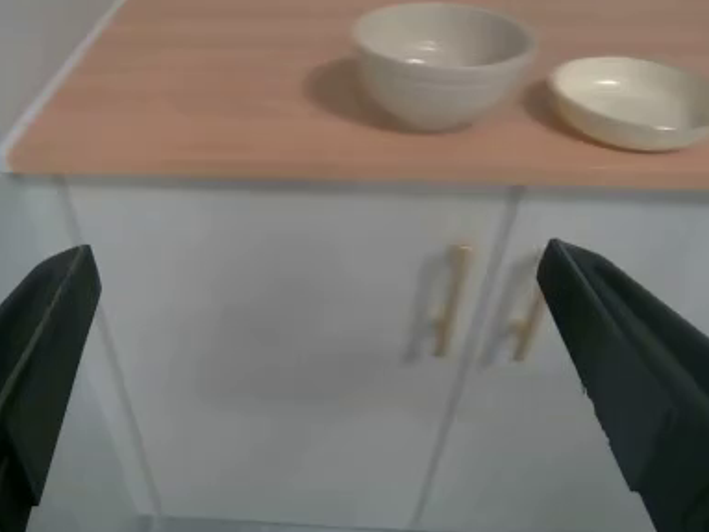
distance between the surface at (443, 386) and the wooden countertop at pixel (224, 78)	405 mm.
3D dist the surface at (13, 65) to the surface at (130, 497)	643 mm.
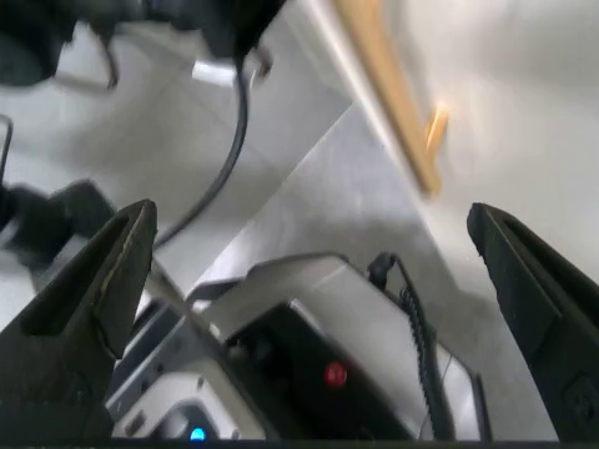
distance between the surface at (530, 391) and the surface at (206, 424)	531 mm.
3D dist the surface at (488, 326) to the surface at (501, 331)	20 mm.
